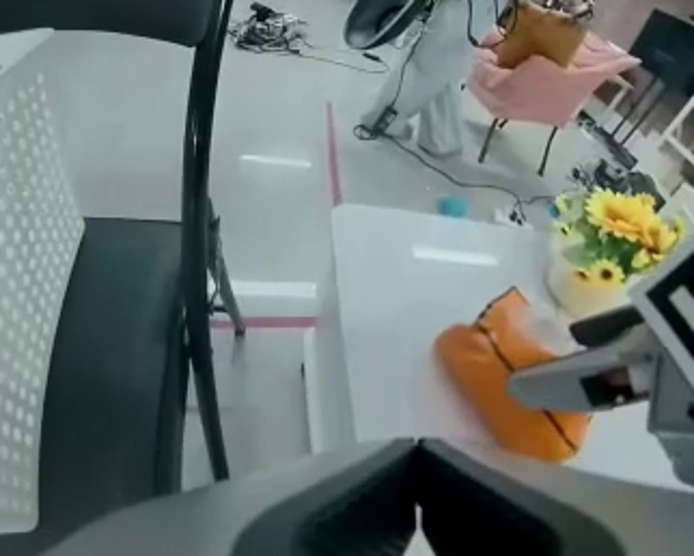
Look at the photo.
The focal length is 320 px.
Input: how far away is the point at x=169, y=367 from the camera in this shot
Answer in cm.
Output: 28.5
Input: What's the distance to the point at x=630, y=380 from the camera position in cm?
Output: 13.4
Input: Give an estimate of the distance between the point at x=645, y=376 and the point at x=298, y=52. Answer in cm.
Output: 239.3
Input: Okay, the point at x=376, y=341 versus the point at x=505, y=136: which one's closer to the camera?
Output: point at x=376, y=341
